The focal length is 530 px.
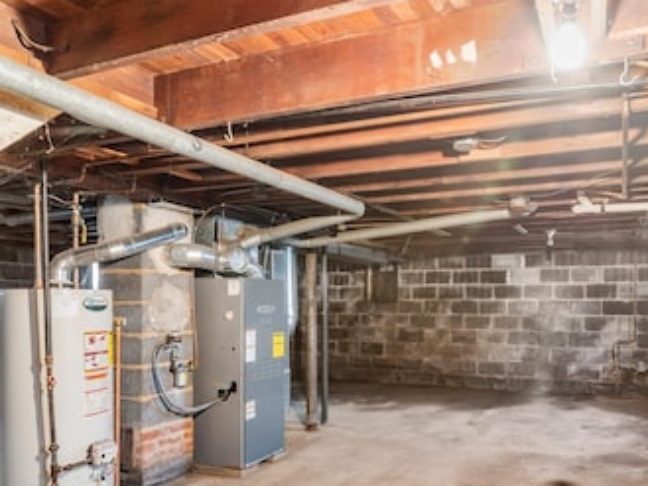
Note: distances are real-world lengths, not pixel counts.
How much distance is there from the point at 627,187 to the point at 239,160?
2.42 metres

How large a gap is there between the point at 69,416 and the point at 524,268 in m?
5.39

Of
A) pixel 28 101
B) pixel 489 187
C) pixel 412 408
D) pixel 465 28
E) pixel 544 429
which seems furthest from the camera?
pixel 412 408

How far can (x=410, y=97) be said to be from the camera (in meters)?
2.14

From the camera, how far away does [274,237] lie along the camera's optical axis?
435cm

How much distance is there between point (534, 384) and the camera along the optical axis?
644 cm

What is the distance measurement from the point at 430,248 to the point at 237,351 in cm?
386

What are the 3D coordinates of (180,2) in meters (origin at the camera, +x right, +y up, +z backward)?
(-0.42, 0.74, -1.88)

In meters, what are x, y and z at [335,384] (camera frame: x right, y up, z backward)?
(0.22, -2.02, -7.51)

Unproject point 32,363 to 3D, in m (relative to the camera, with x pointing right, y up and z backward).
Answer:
(-1.45, -0.64, -3.09)

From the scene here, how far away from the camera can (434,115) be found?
246 centimetres

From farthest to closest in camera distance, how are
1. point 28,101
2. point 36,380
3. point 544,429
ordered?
1. point 544,429
2. point 36,380
3. point 28,101

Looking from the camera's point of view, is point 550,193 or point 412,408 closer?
point 550,193

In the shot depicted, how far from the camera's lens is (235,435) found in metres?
3.89

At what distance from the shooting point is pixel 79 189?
3.97 m

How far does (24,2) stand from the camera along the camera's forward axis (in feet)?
6.84

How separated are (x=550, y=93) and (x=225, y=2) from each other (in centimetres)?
119

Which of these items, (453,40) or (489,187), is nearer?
(453,40)

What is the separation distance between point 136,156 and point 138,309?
3.64 feet

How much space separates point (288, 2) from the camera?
165 cm

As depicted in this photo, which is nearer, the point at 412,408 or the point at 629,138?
the point at 629,138

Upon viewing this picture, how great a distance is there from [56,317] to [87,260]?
51 centimetres

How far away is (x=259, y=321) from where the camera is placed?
13.6 ft
